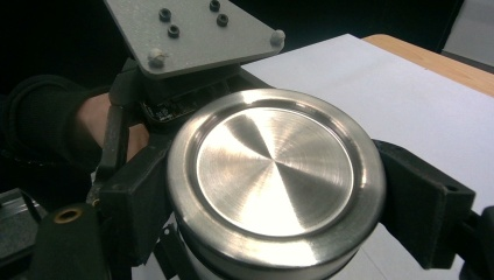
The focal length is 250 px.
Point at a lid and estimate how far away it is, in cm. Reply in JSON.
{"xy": [276, 173], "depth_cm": 7.6}
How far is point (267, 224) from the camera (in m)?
0.068
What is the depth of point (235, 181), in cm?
7.5
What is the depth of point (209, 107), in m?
0.088
